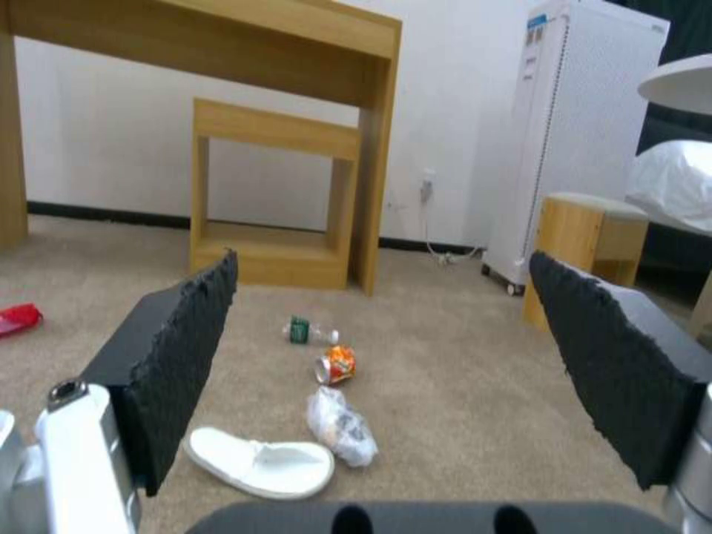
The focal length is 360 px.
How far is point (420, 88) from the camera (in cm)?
201.3
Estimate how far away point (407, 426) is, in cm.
81.8
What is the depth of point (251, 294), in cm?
126.1
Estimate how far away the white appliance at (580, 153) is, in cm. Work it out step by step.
Physical size ≈ 57.3 cm
Edges: (511, 135), (630, 166)
Size in pixels = √((630 - 511)² + (166 - 135)²) = 123 px
Distance from the camera = focal length · physical size / size in pixels = 360 · 57.3 / 123 = 167.7 cm
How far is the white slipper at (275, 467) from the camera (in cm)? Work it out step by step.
Physical size ≈ 25.3 cm
Edges: (188, 454), (331, 476)
Size in pixels = √((331 - 188)² + (476 - 454)²) = 145 px
Distance from the camera = focal length · physical size / size in pixels = 360 · 25.3 / 145 = 62.8 cm
